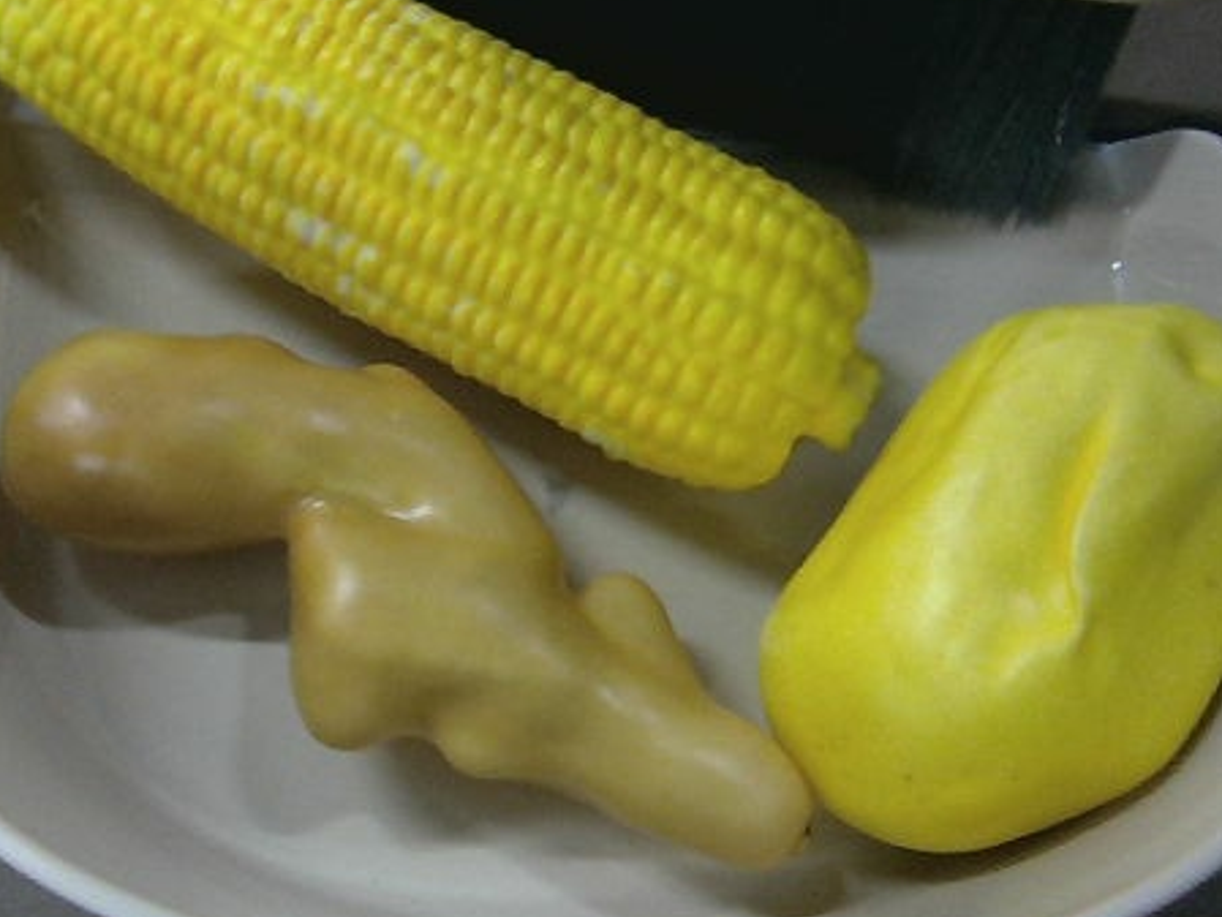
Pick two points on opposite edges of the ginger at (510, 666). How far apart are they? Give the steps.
Real size: about 12.5 cm
Edge pixels: (80, 338), (768, 864)
Size in pixels = sqrt((768 - 80)^2 + (864 - 338)^2) = 866 px
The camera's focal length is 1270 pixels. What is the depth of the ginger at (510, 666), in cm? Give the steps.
Distance from the camera = focal length * real size / size in pixels = 1270 * 12.5 / 866 = 18.3 cm
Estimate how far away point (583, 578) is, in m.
0.215
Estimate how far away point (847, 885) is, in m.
0.192
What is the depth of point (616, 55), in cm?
23.2
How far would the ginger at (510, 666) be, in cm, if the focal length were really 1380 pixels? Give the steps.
Distance from the camera = focal length * real size / size in pixels = 1380 * 12.5 / 866 = 19.9 cm
